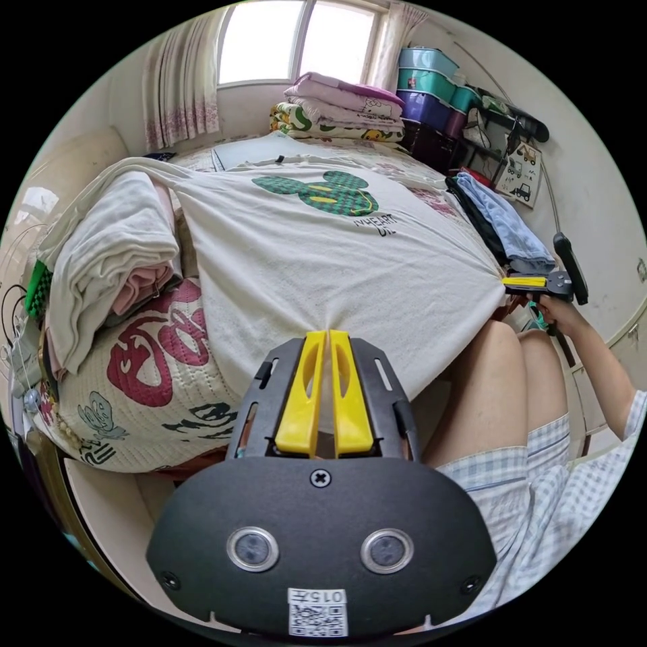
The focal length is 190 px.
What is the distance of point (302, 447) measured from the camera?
61mm

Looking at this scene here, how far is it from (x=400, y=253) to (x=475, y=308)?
0.566ft

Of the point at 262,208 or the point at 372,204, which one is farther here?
the point at 372,204

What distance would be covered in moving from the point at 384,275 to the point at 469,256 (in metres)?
0.29

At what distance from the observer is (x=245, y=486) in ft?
0.14

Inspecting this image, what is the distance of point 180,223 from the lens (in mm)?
342

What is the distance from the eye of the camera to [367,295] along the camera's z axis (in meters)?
0.26

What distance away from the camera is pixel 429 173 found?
2.858 feet

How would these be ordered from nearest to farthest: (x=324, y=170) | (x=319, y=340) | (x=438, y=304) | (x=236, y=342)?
(x=319, y=340) < (x=236, y=342) < (x=438, y=304) < (x=324, y=170)

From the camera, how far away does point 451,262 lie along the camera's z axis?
13.09 inches

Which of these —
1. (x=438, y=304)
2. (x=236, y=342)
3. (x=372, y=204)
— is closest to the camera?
(x=236, y=342)

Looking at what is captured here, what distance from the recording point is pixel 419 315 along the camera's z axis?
0.836 ft

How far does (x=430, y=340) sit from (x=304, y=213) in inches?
12.51

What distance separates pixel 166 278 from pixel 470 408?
1.660 ft

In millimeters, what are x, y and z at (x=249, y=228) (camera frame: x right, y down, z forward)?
(-128, -172, 280)

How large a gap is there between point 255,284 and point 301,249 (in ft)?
0.32

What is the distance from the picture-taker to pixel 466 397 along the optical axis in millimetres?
250

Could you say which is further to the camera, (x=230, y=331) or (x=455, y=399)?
(x=455, y=399)

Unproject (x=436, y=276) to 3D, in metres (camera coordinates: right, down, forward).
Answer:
(0.203, -0.097, 0.300)

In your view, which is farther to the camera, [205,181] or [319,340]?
[205,181]

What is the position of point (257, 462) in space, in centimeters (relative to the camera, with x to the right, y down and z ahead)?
(-2.1, 4.2, 4.9)

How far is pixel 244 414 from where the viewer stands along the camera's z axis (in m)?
0.07

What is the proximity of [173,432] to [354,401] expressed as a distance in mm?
281
